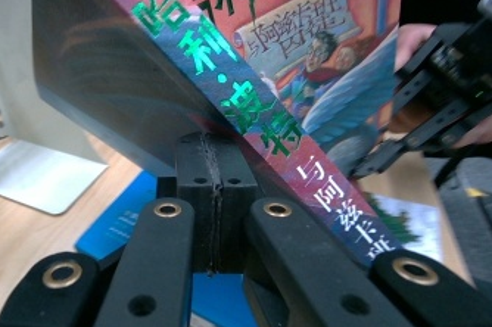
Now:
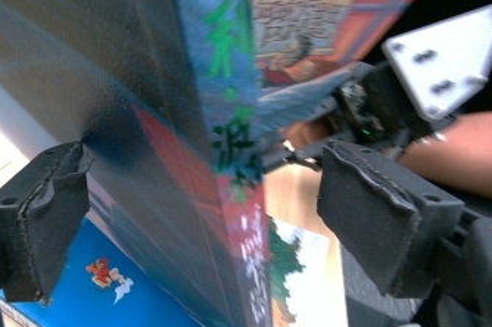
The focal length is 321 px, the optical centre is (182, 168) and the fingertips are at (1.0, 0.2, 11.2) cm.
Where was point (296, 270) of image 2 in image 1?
[411, 240]
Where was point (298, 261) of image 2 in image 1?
[410, 232]
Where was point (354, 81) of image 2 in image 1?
[444, 47]
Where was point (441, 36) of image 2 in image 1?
out of view
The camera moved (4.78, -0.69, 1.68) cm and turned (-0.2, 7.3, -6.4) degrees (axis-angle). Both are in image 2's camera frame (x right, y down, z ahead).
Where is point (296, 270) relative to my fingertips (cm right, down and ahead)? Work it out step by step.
Same point in image 1: (411, 240)
Lens distortion: small
Without the rotation = (411, 240) rotated by (0.2, -7.3, 6.4) degrees = (346, 254)
Disparity in x = 346 - 296 = 50 px
Pixels from centre = 346 - 182 = 164 px
Depth = (focal length * move right - pixels from centre * move ahead) / disparity = (321 * 4.78 - 164 * 1.68) / 50 = (1534.38 - 275.52) / 50 = 1258.86 / 50 = 25.2 cm
Right of the camera = (x - centre x) * depth / focal length = (296 - 182) * 25.2 / 321 = 8.9 cm
Down from the camera = (y - centre y) * depth / focal length = (270 - 168) * 25.2 / 321 = 8.0 cm
From the fingertips = (right, down, depth) - fingertips = (8.9, 8.0, 25.2) - (1.0, 0.2, 11.2) = (7.9, 7.8, 14.0) cm
Between the fingers? no
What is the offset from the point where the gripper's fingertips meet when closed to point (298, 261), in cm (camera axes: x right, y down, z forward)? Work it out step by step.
Same point in image 1: (410, 232)
Lens distortion: small
Without the rotation = (410, 232) rotated by (0.2, -7.3, 6.4) degrees = (346, 247)
Disparity in x = 346 - 298 = 48 px
Pixels from centre = 346 - 182 = 164 px
Depth = (focal length * move right - pixels from centre * move ahead) / disparity = (321 * 4.78 - 164 * 1.68) / 48 = (1534.38 - 275.52) / 48 = 1258.86 / 48 = 26.2 cm
Right of the camera = (x - centre x) * depth / focal length = (298 - 182) * 26.2 / 321 = 9.5 cm
Down from the camera = (y - centre y) * depth / focal length = (261 - 168) * 26.2 / 321 = 7.6 cm
From the fingertips = (right, down, depth) - fingertips = (9.5, 7.6, 26.2) - (1.0, 0.2, 11.2) = (8.5, 7.4, 15.0) cm
Between the fingers? no
